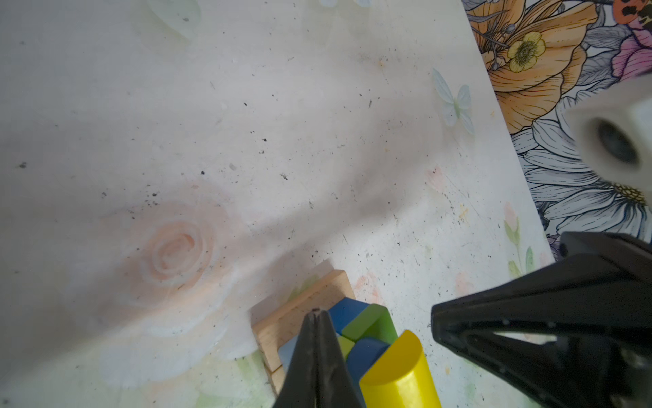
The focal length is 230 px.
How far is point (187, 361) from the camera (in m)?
0.131
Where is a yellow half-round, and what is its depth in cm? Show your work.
Location: (398, 371)
Opposite edges: (361, 388), (428, 367)
Size in the image = √((428 − 361)² + (388 − 367)²) = 70 px
Actual size ≈ 3.0 cm
Distance = focal length × actual size / size in the image = 230 × 3.0 / 70 = 9.9 cm
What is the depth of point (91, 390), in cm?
11.0
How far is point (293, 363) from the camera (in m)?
0.068
